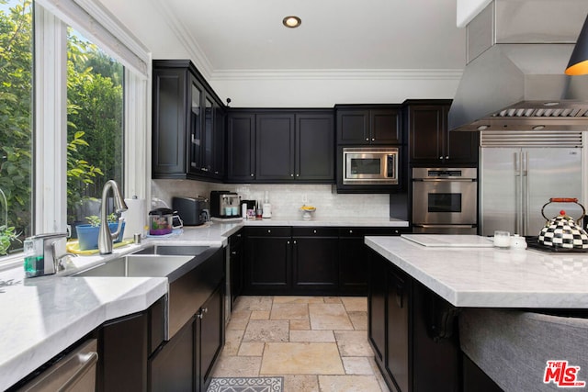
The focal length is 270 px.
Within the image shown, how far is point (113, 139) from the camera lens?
2092 millimetres

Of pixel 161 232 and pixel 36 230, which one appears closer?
pixel 36 230

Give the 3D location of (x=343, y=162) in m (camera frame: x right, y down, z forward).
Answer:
(0.64, -0.44, 3.54)

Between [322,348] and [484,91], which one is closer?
[484,91]

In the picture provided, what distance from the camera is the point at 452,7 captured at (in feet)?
8.32

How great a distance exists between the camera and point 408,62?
3674mm

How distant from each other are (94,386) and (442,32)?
3.85 meters

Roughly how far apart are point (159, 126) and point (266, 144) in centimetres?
152

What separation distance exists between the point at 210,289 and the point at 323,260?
193 cm

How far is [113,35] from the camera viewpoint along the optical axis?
6.20 ft

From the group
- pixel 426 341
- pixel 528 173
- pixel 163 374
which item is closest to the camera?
pixel 163 374

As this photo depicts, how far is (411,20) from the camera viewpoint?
9.02ft

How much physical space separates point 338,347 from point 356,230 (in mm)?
1449

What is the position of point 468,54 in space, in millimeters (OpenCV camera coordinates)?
(1206, -980, 1890)

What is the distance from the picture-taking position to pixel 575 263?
1.27 m

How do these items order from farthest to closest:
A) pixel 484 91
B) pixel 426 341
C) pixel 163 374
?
pixel 484 91
pixel 426 341
pixel 163 374

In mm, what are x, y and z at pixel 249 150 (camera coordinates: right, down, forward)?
(-599, -617, 3664)

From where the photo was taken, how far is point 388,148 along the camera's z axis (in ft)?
11.5

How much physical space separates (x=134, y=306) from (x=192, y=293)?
52 centimetres

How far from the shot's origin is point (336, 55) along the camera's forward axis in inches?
136

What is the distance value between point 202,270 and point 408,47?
11.1 feet

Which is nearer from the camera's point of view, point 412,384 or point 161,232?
point 412,384

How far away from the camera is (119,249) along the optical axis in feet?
5.50
